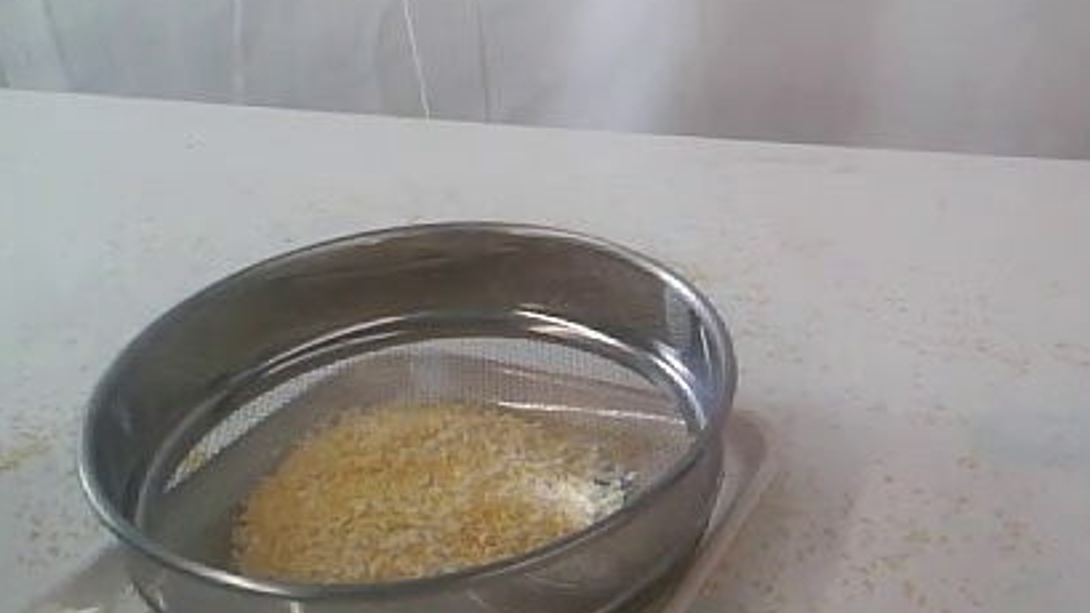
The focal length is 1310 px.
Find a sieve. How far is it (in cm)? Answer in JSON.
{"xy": [574, 334], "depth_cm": 50.5}
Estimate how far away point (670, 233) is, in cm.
64.4
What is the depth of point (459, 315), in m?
0.517
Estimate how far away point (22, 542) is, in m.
0.451
